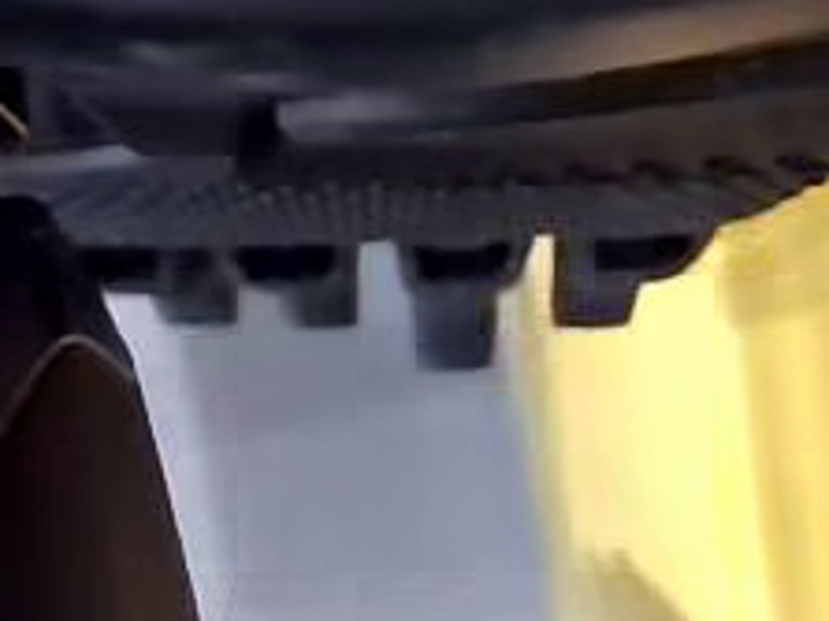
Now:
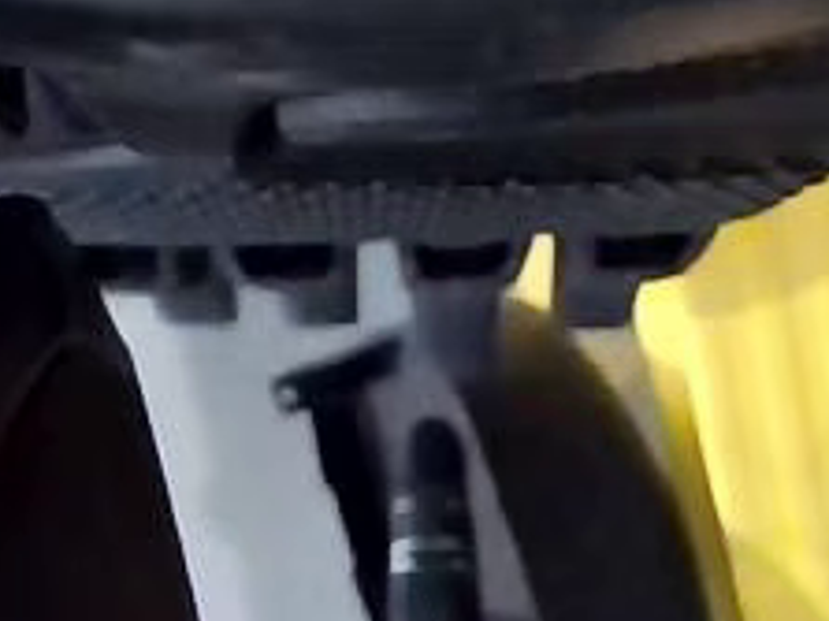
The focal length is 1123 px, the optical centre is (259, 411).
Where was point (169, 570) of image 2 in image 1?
on the gripper
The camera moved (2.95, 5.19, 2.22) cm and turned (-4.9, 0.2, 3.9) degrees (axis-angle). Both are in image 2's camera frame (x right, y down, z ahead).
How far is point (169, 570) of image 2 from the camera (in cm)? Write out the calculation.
In image 1: it moves with the camera, so can't triangulate
Estimated depth ≈ 7.7 cm
